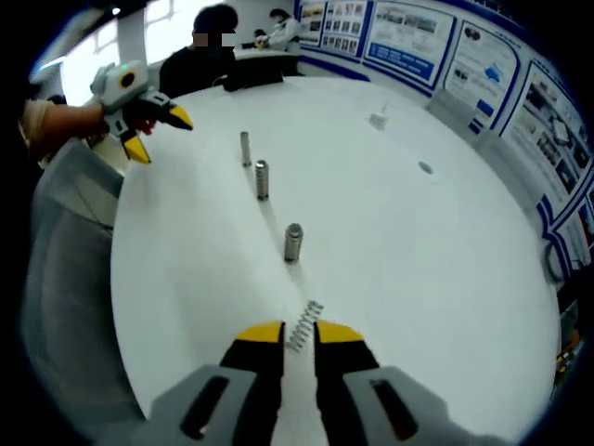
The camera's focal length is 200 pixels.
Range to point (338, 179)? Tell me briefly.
0.289 metres.
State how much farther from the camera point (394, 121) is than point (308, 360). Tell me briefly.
Just about 0.330 metres.
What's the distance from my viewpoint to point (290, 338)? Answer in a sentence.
It's about 0.164 metres away.
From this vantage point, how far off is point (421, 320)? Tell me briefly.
About 0.179 metres from the camera.
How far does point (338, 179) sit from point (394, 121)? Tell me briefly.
Straight line: 0.399 metres.
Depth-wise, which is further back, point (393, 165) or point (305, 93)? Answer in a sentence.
My answer is point (305, 93).
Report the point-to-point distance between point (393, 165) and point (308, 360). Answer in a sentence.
I'd say 0.352 metres.
